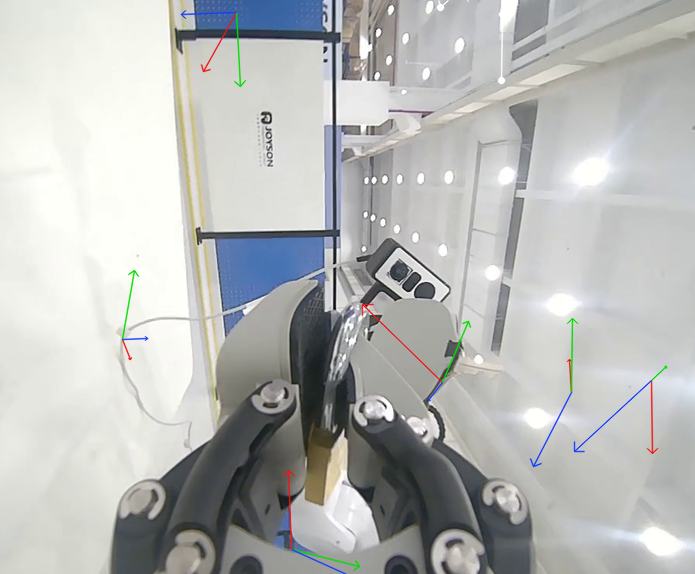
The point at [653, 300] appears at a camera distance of 5.75 m.
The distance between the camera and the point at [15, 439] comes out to 0.20 m.
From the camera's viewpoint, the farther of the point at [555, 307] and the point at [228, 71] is the point at [555, 307].
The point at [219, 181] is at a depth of 3.00 m.
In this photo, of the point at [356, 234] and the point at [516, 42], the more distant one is the point at [356, 234].
